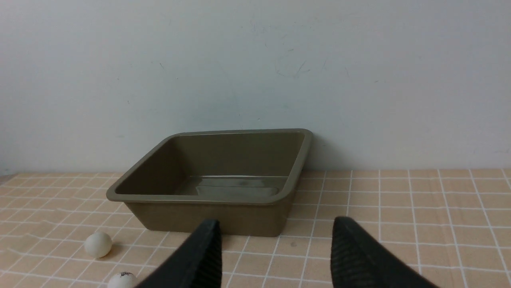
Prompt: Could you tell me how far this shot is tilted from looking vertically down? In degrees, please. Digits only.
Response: 66

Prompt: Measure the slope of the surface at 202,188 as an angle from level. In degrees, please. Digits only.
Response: 3

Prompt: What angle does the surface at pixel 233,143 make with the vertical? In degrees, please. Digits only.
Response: 4

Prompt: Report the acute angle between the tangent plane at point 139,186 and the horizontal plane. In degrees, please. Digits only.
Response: 76

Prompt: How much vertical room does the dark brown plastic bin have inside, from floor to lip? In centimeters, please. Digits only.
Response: 8.6

